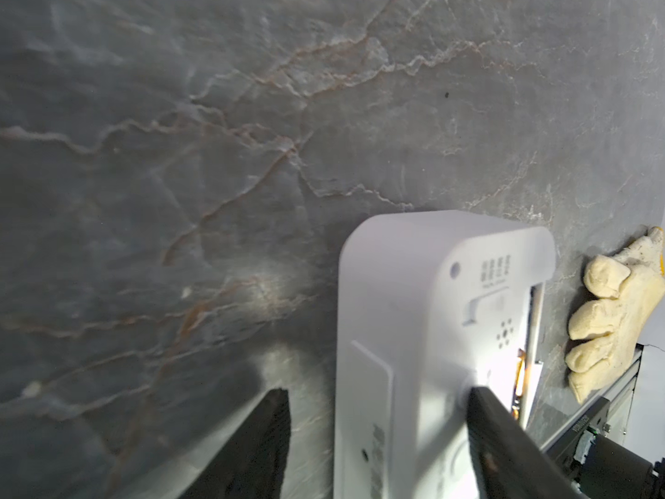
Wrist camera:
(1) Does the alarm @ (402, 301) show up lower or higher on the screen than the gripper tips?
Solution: Higher.
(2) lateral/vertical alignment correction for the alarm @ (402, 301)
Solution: Right: 1 cm; up: 4 cm.
